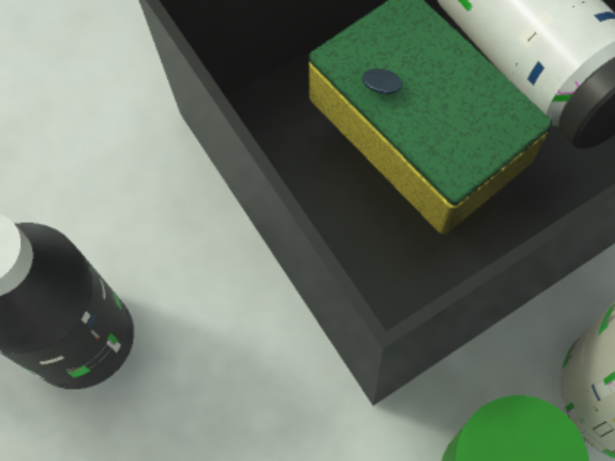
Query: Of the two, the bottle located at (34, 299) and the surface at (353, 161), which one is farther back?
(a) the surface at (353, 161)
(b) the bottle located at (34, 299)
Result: a
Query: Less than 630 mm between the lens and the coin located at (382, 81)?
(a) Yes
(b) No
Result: a
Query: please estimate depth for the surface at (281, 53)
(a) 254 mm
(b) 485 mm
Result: b
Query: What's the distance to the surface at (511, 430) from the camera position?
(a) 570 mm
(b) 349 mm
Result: b
